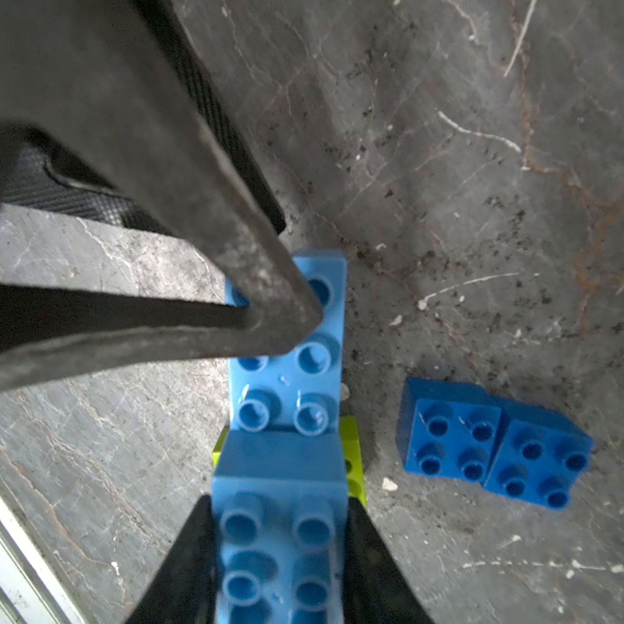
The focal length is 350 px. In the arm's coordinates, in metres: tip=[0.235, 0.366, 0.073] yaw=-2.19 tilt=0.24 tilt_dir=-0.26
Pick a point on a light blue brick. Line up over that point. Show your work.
Light blue brick: at (278, 539)
Going straight down, the gripper lands at: (288, 513)
Error right in the picture: about -0.001 m
Error up in the picture: about 0.004 m
Picture right, in the arm's axes = (cos(yaw), sin(yaw)) = (cos(-2.19), sin(-2.19)) = (-0.580, -0.814)
Picture up, in the arm's axes = (-sin(yaw), cos(yaw)) = (0.814, -0.580)
Move = error right * picture right + error up * picture up = -0.001 * (-0.580, -0.814) + 0.004 * (0.814, -0.580) = (0.004, -0.002) m
New position = tip + move = (0.235, 0.366) + (0.004, -0.002) = (0.239, 0.364) m
Length of the move = sqrt(0.004^2 + (-0.002)^2) = 0.004 m
Lined up before the move (within 0.02 m)? 0.004 < 0.02, so yes
